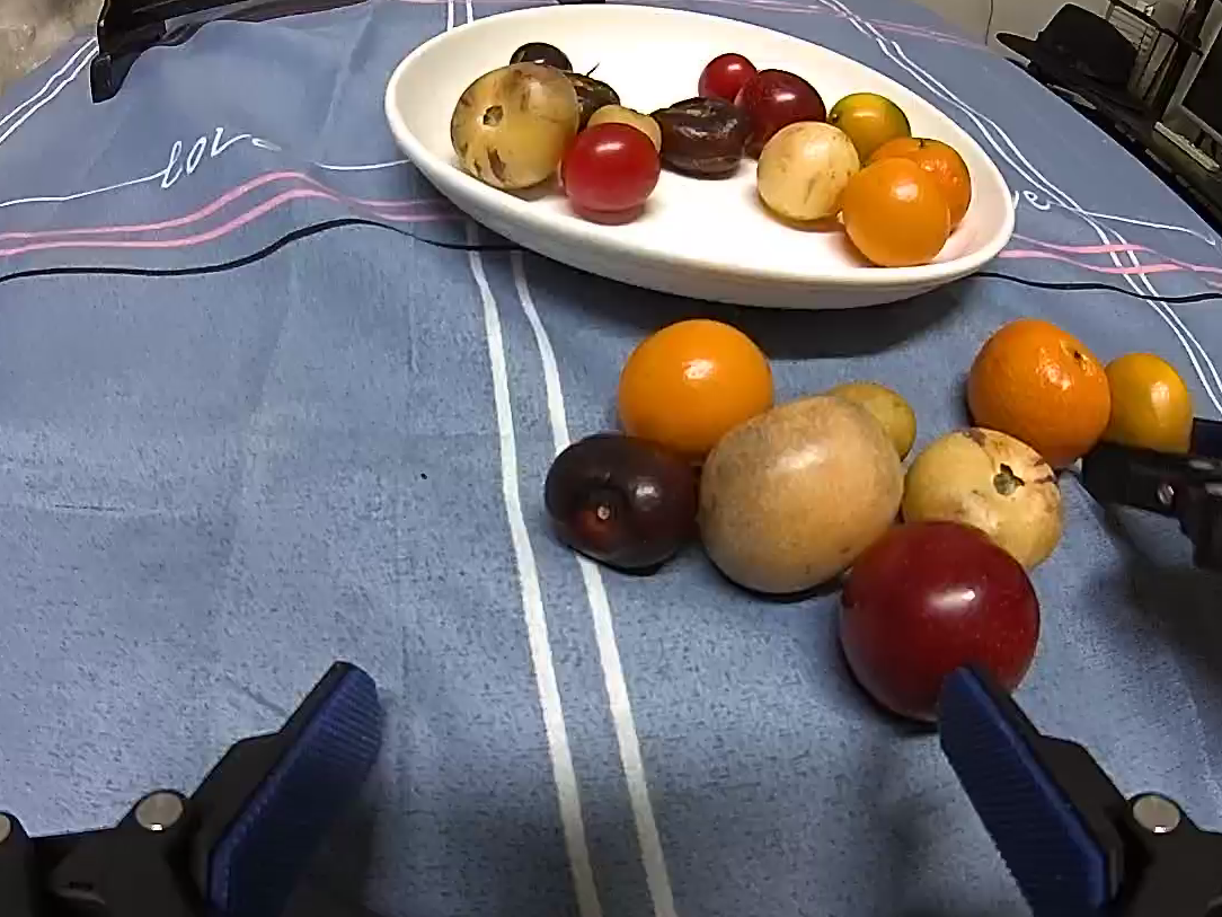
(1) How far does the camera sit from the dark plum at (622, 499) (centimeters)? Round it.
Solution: 14 cm
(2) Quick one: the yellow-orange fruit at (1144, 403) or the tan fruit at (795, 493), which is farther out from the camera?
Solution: The yellow-orange fruit
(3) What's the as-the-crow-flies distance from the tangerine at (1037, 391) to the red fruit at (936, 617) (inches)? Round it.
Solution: 4 in
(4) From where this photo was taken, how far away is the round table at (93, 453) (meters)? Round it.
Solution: 0.14 m
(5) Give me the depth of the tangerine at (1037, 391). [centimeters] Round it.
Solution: 17 cm
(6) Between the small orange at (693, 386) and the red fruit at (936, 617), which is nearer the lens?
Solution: The red fruit
